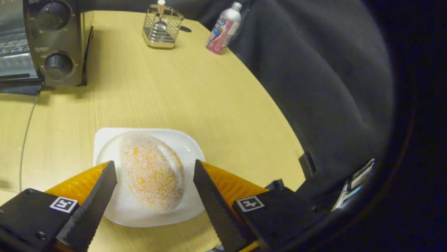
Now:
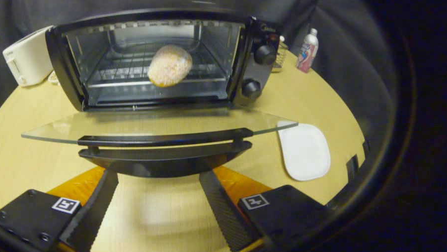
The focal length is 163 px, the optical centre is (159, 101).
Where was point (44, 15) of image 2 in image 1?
out of view
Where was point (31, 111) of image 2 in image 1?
out of view
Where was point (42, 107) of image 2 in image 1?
out of view
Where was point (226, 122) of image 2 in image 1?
[35, 108]
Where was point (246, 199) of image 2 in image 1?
on the gripper
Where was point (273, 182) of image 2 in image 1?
hidden
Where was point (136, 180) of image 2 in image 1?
out of view
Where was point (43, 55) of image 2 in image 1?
out of view
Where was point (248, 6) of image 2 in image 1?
out of view
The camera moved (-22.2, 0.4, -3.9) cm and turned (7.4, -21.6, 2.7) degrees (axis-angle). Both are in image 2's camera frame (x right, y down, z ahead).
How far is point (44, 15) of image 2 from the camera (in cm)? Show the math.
Match in image 1: out of view, so can't triangulate
Depth ≈ 52.7 cm
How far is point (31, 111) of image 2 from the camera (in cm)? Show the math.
Match in image 1: out of view, so can't triangulate
Depth ≈ 31.3 cm
